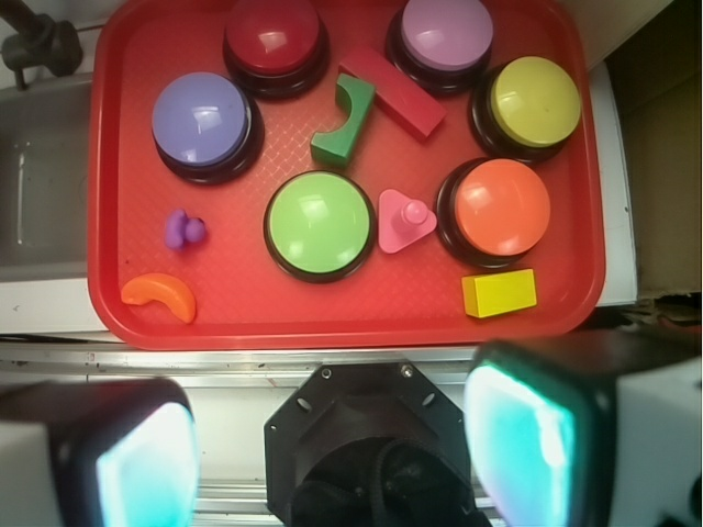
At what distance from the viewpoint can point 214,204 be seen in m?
0.291

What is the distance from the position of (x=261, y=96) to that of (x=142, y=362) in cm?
23.6

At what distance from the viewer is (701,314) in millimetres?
288

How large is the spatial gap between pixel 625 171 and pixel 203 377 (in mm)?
415

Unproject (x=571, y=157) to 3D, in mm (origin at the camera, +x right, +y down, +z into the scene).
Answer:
(204, -95, 298)

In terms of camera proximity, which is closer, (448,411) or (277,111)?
(448,411)

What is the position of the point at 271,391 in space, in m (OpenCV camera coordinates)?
(-0.049, 0.097, 0.285)

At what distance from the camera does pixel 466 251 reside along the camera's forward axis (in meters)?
0.279

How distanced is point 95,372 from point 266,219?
7.50 inches

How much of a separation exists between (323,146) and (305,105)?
5.8 cm

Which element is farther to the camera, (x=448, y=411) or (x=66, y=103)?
(x=66, y=103)

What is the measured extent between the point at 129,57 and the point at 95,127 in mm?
72

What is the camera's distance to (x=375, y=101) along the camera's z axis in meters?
0.292

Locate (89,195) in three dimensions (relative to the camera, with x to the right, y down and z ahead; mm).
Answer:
(-194, -58, 277)

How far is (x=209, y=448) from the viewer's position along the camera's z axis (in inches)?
11.09

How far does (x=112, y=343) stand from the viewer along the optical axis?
285mm

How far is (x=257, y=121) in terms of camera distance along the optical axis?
280mm

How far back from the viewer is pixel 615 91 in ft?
1.044

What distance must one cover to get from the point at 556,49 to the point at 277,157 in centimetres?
26.8

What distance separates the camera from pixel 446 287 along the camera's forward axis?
0.955 ft
